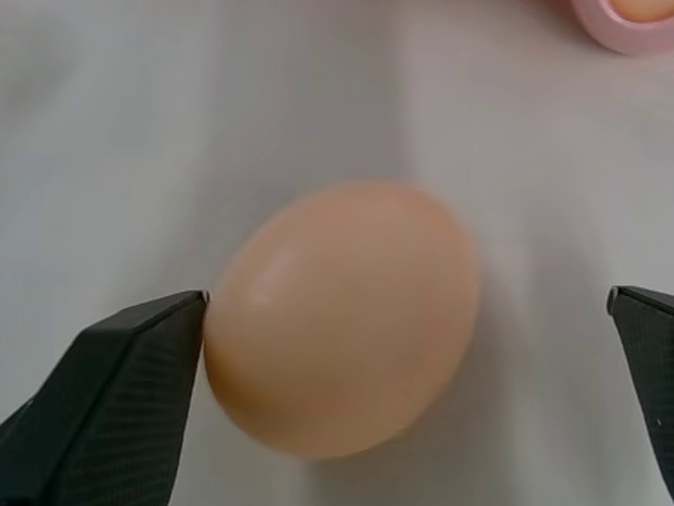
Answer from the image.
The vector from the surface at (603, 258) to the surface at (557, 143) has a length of 34 mm.
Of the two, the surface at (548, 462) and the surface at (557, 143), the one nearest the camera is the surface at (548, 462).
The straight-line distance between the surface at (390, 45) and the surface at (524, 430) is 108 mm.
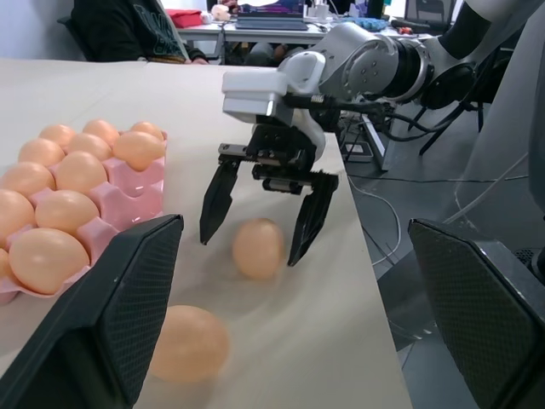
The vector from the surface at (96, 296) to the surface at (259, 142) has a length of 212 mm.
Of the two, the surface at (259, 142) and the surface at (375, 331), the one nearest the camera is the surface at (375, 331).
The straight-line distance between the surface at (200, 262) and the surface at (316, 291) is 97 mm.
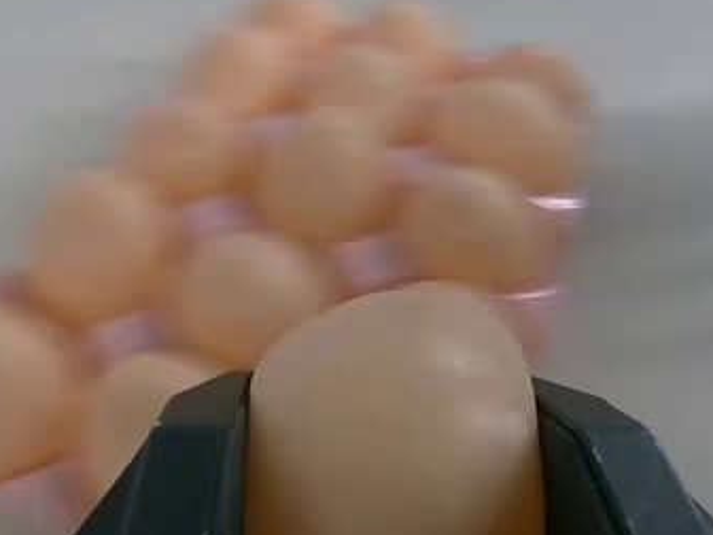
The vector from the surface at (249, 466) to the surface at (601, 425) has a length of 36 mm.
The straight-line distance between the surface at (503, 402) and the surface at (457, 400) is 6 mm.
